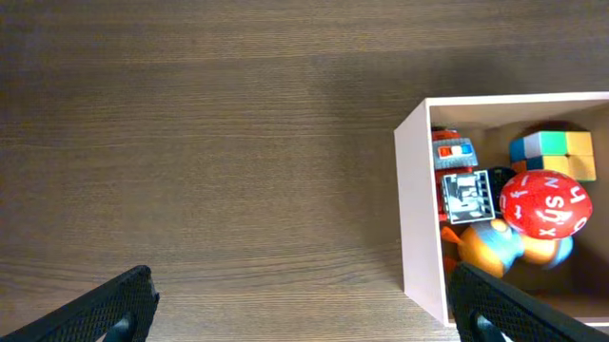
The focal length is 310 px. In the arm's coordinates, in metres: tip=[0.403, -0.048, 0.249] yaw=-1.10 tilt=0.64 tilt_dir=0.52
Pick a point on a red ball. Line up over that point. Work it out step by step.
Red ball: at (544, 199)
Spot straight below the gripper: (311, 242)
Offset right in the picture ≈ 0.198 m
Offset up in the picture ≈ 0.042 m
Picture right, in the arm's axes = (cos(yaw), sin(yaw)) = (cos(-1.10), sin(-1.10)) = (0.454, -0.891)
Picture up, in the arm's axes = (-sin(yaw), cos(yaw)) = (0.891, 0.454)
Move = offset right × picture right + offset up × picture up = 0.198 × (0.454, -0.891) + 0.042 × (0.891, 0.454) = (0.127, -0.157) m
Target = tip + move = (0.403, -0.048) + (0.127, -0.157) = (0.530, -0.205) m
Distance to move = √(0.127² + (-0.157)²) = 0.202 m
Lined up before moving (within 0.02 m)? 0.202 ≥ 0.02, so no
